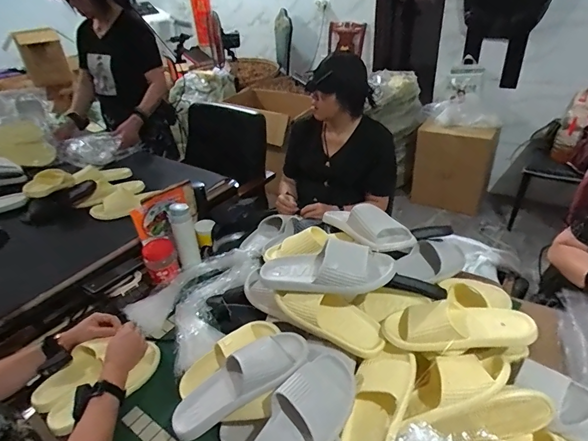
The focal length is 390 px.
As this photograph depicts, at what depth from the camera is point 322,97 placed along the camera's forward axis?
4.220ft

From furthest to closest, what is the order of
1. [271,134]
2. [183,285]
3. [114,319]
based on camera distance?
1. [271,134]
2. [183,285]
3. [114,319]

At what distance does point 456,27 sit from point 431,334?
6.467ft

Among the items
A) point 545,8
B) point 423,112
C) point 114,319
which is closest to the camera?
point 114,319

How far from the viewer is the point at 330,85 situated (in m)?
1.260

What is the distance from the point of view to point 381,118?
242.0 cm

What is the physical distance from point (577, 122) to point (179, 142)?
192.8 centimetres

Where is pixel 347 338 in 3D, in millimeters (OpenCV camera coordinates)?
(102, 226, 741)

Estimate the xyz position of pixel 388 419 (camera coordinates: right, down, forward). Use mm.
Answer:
(160, 336, 652)

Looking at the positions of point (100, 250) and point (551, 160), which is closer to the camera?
point (100, 250)

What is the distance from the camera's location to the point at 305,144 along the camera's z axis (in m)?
1.534

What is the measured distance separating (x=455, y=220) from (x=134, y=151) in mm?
1829

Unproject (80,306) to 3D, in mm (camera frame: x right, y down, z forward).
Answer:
(-564, 227, 1023)

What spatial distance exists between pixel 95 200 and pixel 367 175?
97.4 centimetres

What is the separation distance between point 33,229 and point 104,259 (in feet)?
0.987

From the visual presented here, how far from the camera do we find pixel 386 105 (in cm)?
236.1

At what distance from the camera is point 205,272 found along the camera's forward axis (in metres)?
1.124

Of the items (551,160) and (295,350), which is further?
(551,160)

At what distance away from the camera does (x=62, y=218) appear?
1.257 metres

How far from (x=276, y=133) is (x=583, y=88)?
1660 millimetres

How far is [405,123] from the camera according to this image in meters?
2.326

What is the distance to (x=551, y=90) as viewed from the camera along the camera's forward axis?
203.9 cm

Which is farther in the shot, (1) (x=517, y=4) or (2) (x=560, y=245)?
(1) (x=517, y=4)
